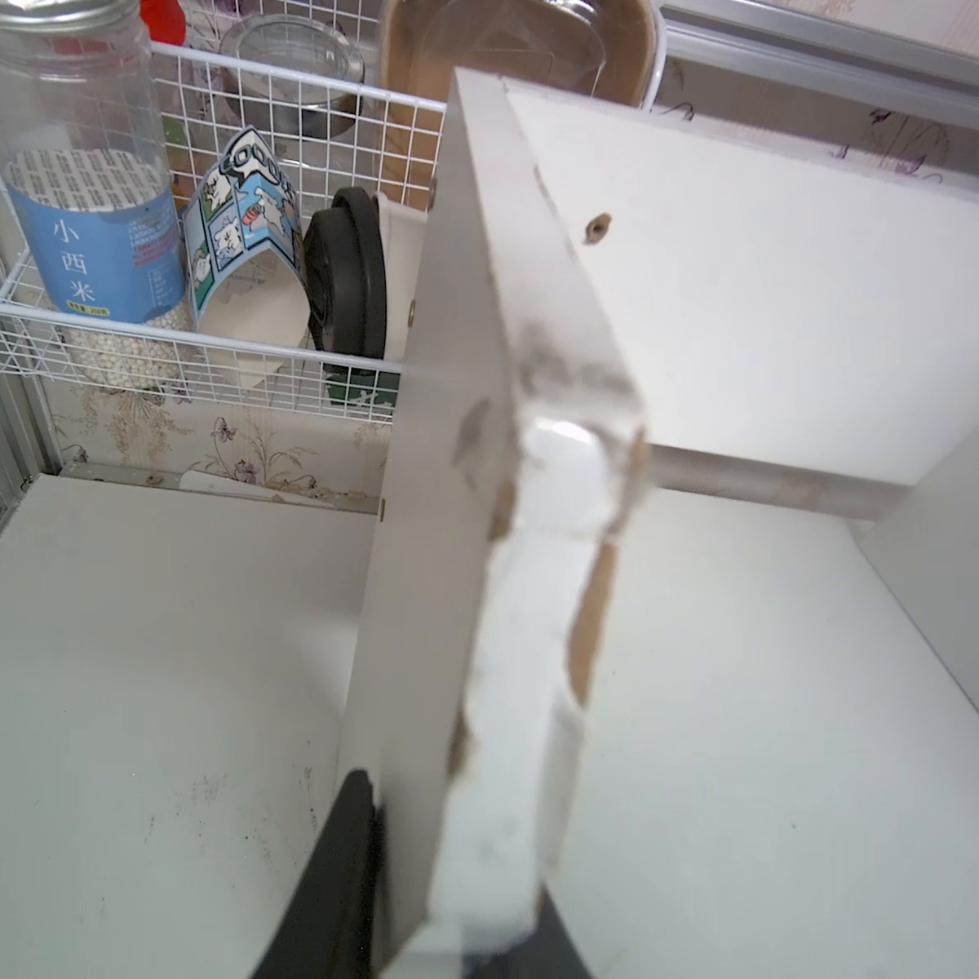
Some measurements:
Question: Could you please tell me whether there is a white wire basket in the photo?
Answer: Yes, there is.

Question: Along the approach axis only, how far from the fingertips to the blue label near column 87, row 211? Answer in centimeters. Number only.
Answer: 16.5

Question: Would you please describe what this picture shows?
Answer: A worn white panel with chipped edges is held up close to the camera above white surfaces, with a white wire basket holding a jar and other items behind it against floral wallpaper.

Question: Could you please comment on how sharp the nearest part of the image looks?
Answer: The nearest part of the white panel looks rather soft and blurry.

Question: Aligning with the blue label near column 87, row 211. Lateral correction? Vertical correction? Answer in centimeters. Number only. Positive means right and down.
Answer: -12.6, -8.0

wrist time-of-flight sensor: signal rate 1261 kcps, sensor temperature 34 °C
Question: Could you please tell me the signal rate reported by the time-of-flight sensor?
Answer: The time-of-flight sensor reports a signal rate of 1261 kcps.

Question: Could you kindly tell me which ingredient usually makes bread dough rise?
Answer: Yeast.

